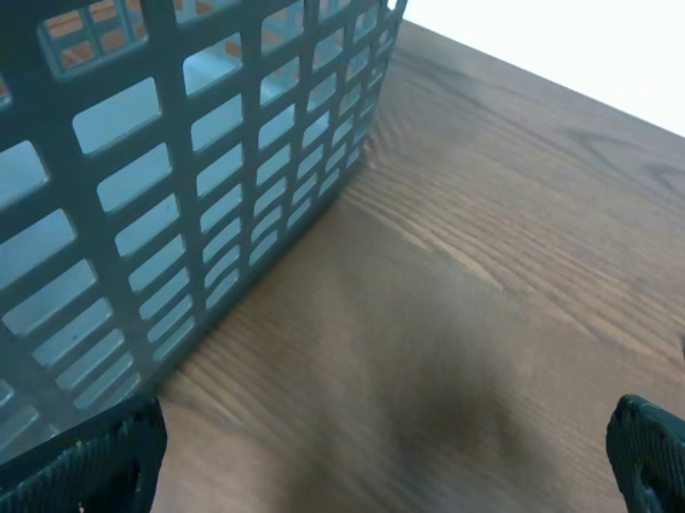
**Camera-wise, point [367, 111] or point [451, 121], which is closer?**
The closer one is point [367, 111].

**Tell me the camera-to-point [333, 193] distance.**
It's about 346 millimeters away.

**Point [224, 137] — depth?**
Close to 173 millimeters.

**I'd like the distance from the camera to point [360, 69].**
The camera is 253 millimeters from point [360, 69].

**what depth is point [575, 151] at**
Close to 455 millimeters.

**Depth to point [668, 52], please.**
Estimated at 462 millimeters.

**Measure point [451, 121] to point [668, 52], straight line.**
About 251 millimeters apart.

